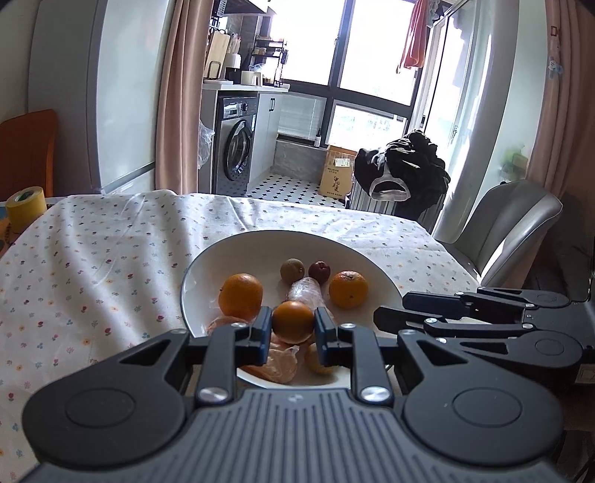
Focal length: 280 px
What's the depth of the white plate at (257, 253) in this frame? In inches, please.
roughly 12.0 inches
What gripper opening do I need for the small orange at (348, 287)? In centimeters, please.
roughly 4.0 centimeters
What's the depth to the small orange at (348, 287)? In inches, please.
roughly 10.6 inches
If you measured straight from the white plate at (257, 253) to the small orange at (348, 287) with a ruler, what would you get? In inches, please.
roughly 4.2 inches
